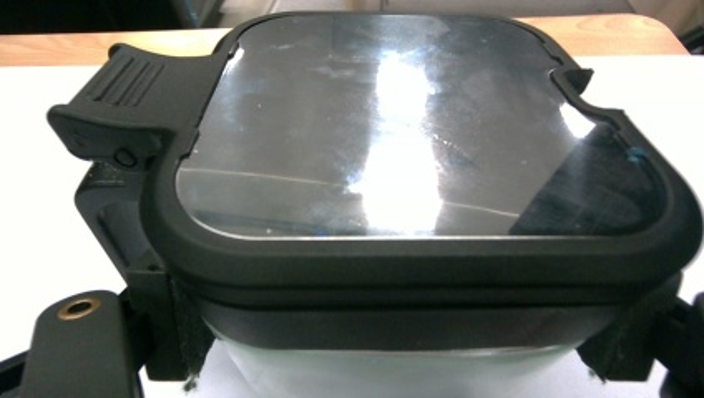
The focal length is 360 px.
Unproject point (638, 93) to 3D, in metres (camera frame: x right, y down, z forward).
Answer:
(0.162, -0.059, 0.203)

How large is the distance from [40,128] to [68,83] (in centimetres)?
5.2

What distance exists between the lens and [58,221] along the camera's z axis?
184mm

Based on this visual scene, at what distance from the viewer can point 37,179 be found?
0.204 meters

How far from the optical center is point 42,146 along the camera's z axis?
0.729 feet

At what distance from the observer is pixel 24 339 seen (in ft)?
0.473

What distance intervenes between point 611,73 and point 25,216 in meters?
0.339

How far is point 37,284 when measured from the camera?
16.2 cm

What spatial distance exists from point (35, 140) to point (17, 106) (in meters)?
0.051

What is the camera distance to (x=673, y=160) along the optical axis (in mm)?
173

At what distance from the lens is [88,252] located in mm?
170

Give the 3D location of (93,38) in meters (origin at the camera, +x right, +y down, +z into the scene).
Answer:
(-0.236, -0.146, 0.328)

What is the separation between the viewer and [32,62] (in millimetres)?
299

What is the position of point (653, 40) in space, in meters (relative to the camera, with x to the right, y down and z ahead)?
(0.222, -0.116, 0.264)

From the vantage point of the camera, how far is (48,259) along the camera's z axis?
0.170 meters
